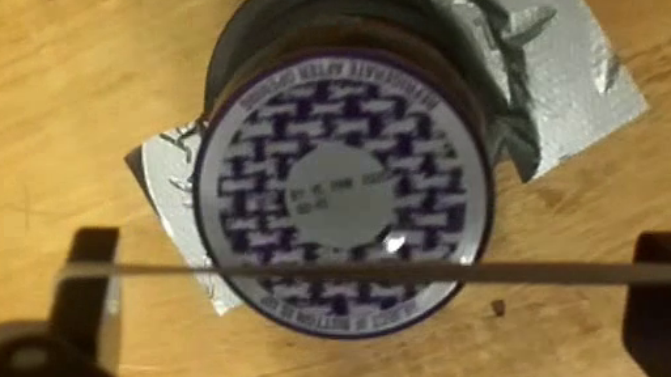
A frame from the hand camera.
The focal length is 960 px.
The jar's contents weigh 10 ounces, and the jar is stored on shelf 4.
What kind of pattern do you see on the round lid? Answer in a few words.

A purple and white basket-weave pattern

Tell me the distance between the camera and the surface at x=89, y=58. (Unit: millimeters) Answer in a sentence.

The camera sees the surface at x=89, y=58 at a depth of 345 millimetres.

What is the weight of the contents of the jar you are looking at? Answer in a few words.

10 ounces

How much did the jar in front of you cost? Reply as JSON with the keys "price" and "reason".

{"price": null, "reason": "The photo doesn't show what the jar cost."}

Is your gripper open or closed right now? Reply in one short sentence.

My gripper is open.

